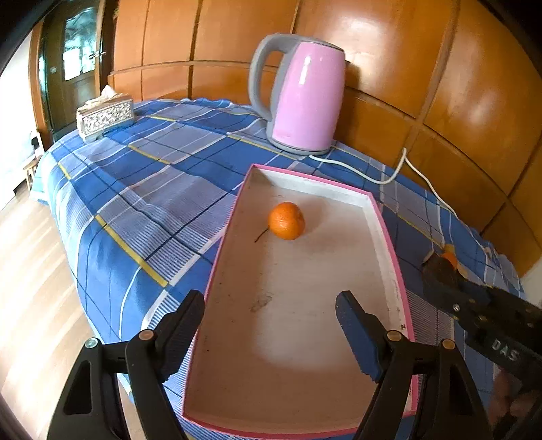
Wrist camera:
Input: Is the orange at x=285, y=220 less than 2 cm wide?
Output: No.
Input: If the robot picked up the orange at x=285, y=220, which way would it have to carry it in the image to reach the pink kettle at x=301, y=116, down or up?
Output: up
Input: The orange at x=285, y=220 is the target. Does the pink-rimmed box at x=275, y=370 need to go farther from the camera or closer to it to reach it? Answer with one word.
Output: farther
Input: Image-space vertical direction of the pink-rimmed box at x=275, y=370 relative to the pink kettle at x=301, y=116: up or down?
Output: down
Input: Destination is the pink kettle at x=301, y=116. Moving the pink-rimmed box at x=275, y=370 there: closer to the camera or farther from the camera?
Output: farther
